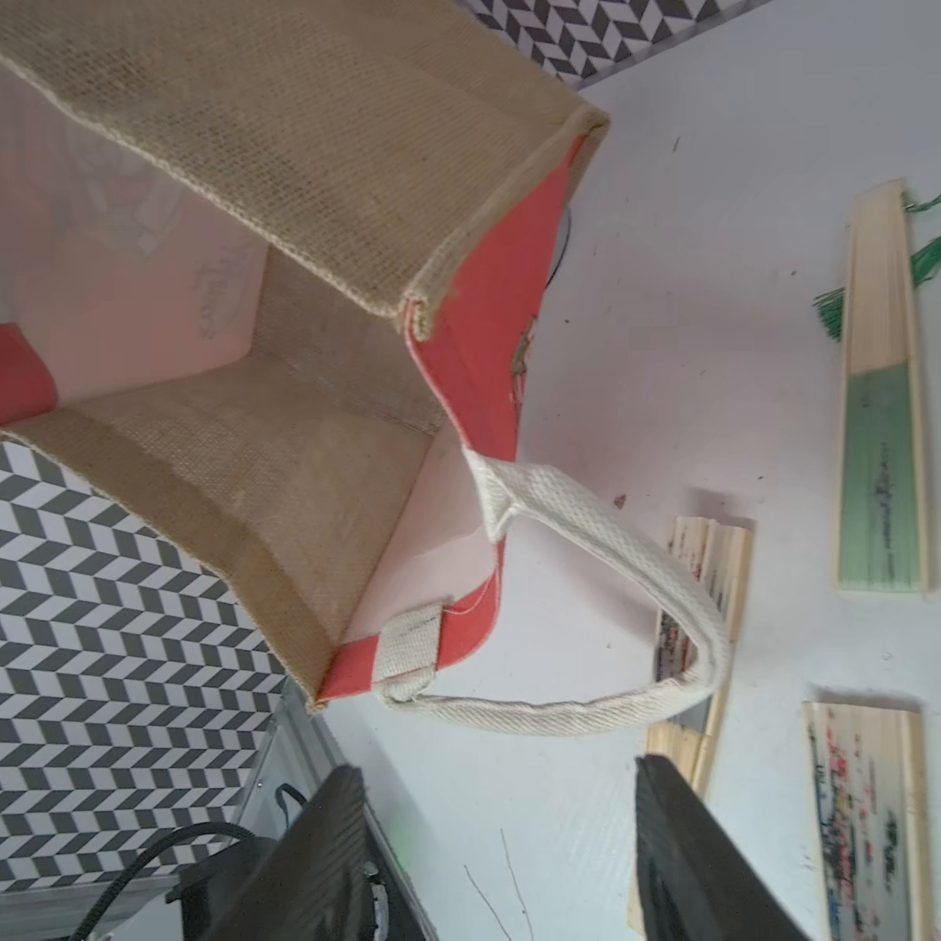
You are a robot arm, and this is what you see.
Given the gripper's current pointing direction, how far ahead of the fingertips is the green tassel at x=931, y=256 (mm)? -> In the pointing direction, the distance still to close between the jaws and the green tassel at x=931, y=256 is 210 millimetres.
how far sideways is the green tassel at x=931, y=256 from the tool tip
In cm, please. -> Lining my fingers up with the green tassel at x=931, y=256 takes a sideways move of 23.4 centimetres to the right.
